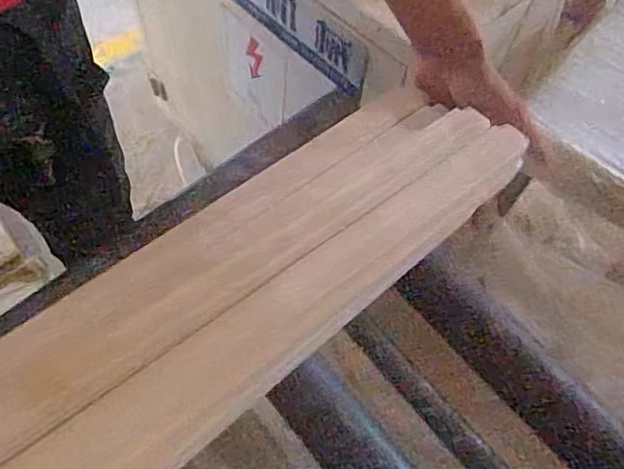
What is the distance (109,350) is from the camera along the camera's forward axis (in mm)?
371

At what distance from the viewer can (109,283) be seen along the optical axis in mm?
402

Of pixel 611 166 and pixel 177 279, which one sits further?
pixel 611 166

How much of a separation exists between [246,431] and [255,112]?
1.957 feet

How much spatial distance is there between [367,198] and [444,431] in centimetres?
21.1

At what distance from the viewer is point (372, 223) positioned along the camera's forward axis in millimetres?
407

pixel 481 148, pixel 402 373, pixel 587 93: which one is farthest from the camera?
pixel 587 93

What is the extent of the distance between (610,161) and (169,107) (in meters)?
0.981

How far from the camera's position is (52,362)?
0.368 m

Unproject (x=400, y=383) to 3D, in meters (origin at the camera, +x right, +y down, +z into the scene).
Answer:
(0.073, 0.125, 0.508)

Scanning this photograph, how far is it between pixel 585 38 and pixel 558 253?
830 millimetres

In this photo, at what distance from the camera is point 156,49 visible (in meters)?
1.153

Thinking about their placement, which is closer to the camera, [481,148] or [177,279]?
[177,279]

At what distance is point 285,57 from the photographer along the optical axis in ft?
2.553

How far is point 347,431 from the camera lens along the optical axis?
0.458m

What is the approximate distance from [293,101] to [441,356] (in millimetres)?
445

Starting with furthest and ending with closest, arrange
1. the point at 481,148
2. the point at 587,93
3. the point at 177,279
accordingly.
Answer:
the point at 587,93
the point at 481,148
the point at 177,279

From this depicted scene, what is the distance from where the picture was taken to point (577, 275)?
1303 mm

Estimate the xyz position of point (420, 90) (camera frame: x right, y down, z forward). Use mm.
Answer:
(91, -122, 495)

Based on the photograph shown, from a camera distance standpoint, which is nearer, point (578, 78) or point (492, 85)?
point (492, 85)

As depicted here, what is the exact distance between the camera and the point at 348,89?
2.301ft

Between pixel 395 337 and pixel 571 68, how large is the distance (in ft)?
1.105

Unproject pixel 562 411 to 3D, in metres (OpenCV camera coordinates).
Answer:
(0.195, 0.138, 0.486)
